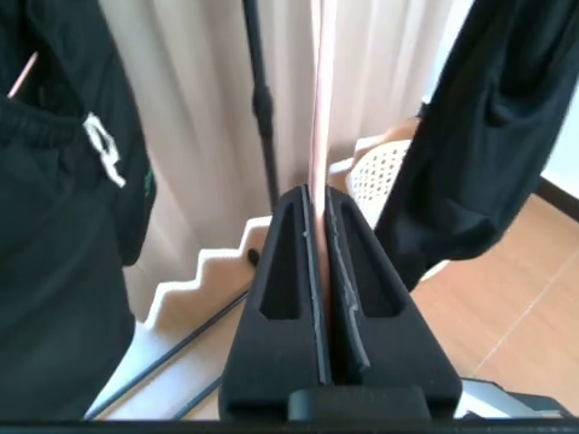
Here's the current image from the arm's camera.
From where the picture was taken, the spot at [565, 383] is about 114.7 centimeters away.
Looking at the spot at [527, 314] and the spot at [436, 186], what sits nearer the lens is the spot at [436, 186].
The depth at the spot at [477, 30] is 37.6 centimeters.
The spot at [567, 352] and the spot at [565, 383] sit about 9.8 centimeters from each other.
The spot at [390, 136] appears at a camera distance of 170.2 centimeters.
